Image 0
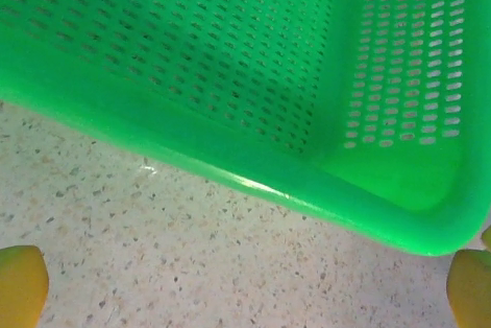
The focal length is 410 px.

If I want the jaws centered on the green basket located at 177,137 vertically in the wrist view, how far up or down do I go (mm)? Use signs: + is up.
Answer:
+19
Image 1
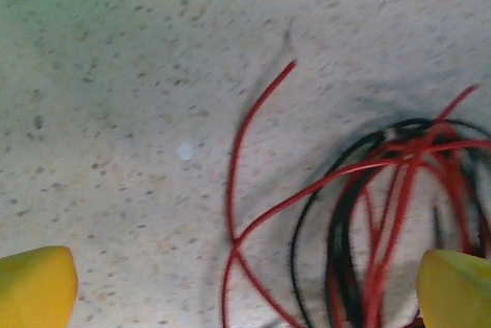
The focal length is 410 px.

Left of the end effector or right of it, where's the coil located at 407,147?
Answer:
right
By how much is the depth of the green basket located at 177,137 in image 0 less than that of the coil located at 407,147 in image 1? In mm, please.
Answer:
92
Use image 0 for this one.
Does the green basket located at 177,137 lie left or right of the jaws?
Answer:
left
